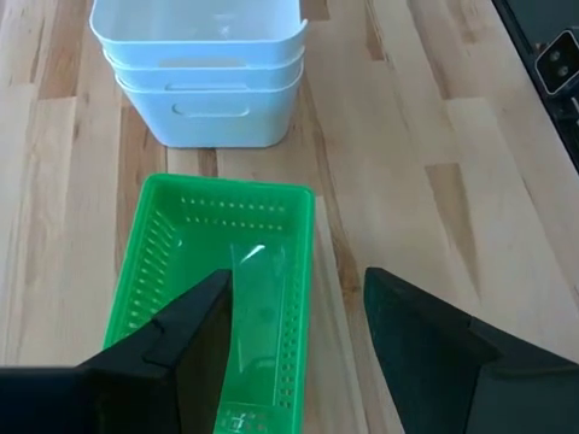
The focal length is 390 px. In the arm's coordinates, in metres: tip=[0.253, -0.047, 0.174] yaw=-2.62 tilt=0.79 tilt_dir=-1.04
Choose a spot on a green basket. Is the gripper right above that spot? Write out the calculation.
Green basket: pixel (212, 223)
Spot straight below the gripper: (287, 350)
Gap right in the image ≈ -0.056 m
Gap up in the image ≈ 0.098 m
Image right, in the arm's axes = (cos(yaw), sin(yaw)) = (cos(-2.62), sin(-2.62)) = (-0.867, -0.498)
Image up, in the arm's axes = (-sin(yaw), cos(yaw)) = (0.498, -0.867)
Move = gap right × image right + gap up × image up = -0.056 × (-0.867, -0.498) + 0.098 × (0.498, -0.867) = (0.097, -0.057) m
New position = tip + move = (0.253, -0.047) + (0.097, -0.057) = (0.350, -0.104) m
Length of the move = √(0.097² + (-0.057)²) = 0.113 m
Lined up (within 0.02 m)? 0.113 ≥ 0.02, so no
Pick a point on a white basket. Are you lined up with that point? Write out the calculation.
White basket: pixel (205, 118)
Spot straight below the gripper: (287, 350)
Gap right in the image ≈ -0.061 m
Gap up in the image ≈ 0.172 m
Image right, in the arm's axes = (cos(yaw), sin(yaw)) = (cos(-2.62), sin(-2.62)) = (-0.867, -0.498)
Image up, in the arm's axes = (-sin(yaw), cos(yaw)) = (0.498, -0.867)
Move = gap right × image right + gap up × image up = -0.061 × (-0.867, -0.498) + 0.172 × (0.498, -0.867) = (0.139, -0.119) m
New position = tip + move = (0.253, -0.047) + (0.139, -0.119) = (0.392, -0.166) m
Length of the move = √(0.139² + (-0.119)²) = 0.183 m
Lined up (within 0.02 m)? 0.183 ≥ 0.02, so no
